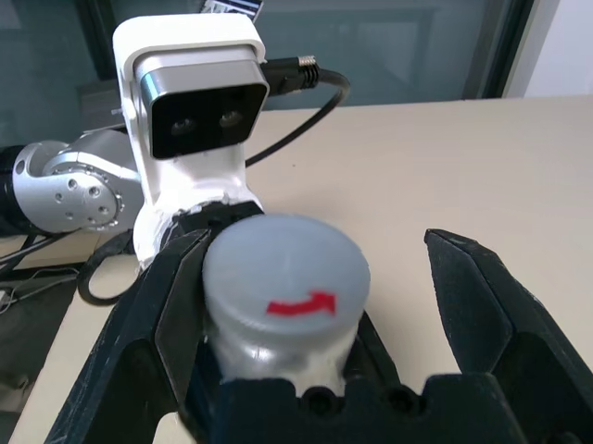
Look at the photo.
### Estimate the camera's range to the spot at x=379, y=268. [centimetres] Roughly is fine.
35 centimetres

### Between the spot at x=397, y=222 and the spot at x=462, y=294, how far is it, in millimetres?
317 millimetres

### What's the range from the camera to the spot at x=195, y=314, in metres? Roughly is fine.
0.10 metres

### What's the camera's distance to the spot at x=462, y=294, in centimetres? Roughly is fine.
10 centimetres

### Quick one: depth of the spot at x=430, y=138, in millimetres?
593 millimetres

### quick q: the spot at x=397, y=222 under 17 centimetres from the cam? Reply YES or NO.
NO

